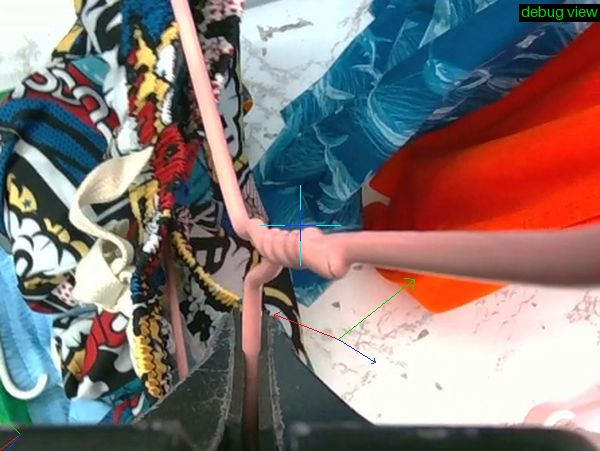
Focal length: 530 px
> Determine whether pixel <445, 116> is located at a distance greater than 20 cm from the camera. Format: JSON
{"estimate": true}
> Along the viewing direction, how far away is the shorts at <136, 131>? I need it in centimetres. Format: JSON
{"estimate_cm": 20.4}
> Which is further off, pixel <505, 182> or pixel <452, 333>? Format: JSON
{"estimate": "pixel <452, 333>"}
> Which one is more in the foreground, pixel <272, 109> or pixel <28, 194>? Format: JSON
{"estimate": "pixel <28, 194>"}
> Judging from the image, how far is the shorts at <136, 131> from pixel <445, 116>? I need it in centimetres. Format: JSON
{"estimate_cm": 22.8}
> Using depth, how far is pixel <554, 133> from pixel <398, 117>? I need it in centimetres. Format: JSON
{"estimate_cm": 8.2}
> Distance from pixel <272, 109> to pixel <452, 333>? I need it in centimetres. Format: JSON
{"estimate_cm": 30.3}
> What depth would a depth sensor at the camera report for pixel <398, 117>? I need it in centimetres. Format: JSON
{"estimate_cm": 31.5}
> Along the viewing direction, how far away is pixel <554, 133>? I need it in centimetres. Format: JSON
{"estimate_cm": 28.5}
